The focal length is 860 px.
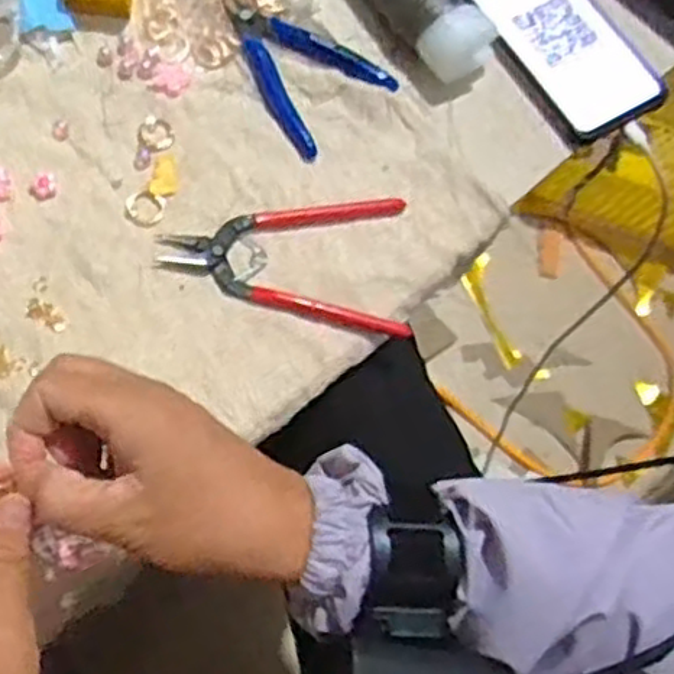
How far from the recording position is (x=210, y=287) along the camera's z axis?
49.2 centimetres

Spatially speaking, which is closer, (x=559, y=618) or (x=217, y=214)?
(x=559, y=618)

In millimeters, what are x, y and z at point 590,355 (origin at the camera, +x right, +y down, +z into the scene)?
(295, 23, 1091)

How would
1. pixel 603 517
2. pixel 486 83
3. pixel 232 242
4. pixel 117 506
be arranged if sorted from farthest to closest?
1. pixel 486 83
2. pixel 232 242
3. pixel 603 517
4. pixel 117 506

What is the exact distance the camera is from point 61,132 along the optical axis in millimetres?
511

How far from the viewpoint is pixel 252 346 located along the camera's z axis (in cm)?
48.7

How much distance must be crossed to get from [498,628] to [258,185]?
290 mm

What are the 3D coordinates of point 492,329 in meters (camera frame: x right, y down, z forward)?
(0.180, -0.008, 1.081)

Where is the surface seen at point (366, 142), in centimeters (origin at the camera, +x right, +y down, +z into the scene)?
(1.5, -12.0, 54.7)

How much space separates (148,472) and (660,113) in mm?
1094

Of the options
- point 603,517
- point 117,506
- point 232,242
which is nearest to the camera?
point 117,506

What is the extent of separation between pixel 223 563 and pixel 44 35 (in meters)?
0.364

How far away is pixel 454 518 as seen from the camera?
0.353 m

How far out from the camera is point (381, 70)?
554 mm

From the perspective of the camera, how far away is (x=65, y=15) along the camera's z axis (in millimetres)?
530

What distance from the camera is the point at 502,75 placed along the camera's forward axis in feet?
1.895

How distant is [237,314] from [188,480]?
16.7 cm

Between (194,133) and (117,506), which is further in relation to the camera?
(194,133)

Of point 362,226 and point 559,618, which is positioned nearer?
point 559,618

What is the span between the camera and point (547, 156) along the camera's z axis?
22.21 inches

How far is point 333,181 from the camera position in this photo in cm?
53.4

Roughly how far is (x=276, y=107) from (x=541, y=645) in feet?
1.138

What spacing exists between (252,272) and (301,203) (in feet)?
0.189
